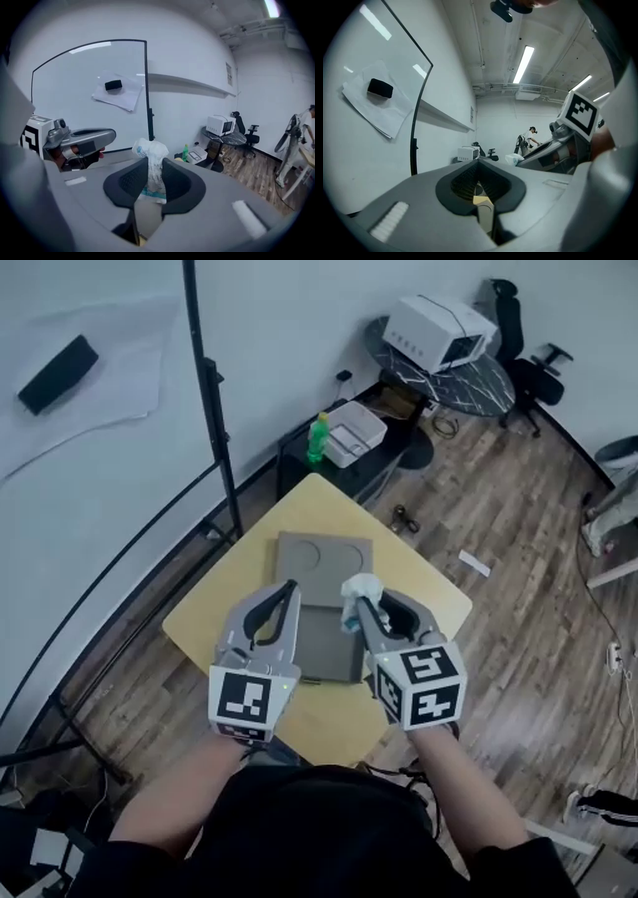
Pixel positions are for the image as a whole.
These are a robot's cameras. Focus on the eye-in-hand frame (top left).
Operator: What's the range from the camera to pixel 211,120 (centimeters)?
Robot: About 105.1 centimeters.
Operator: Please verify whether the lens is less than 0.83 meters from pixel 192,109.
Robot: nope
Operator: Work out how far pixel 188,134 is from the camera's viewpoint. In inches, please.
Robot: Approximately 49.8 inches.
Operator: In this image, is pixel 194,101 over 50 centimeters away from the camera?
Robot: yep
